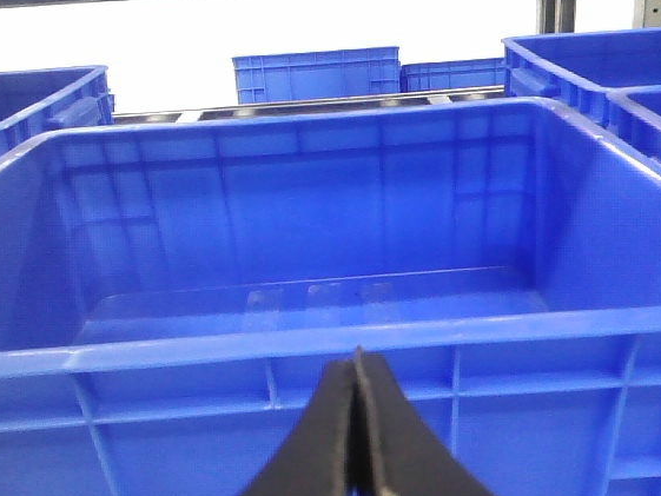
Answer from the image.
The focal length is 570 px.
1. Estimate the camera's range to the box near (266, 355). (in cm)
20.5cm.
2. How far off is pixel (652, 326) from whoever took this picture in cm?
19.9cm.
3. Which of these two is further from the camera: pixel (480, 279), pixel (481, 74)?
Pixel (481, 74).
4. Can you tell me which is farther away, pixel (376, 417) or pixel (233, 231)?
Pixel (233, 231).
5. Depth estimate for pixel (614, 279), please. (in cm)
35.6cm.
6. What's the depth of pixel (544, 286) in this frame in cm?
47.9cm.
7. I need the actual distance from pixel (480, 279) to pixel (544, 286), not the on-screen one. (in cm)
6.2cm.
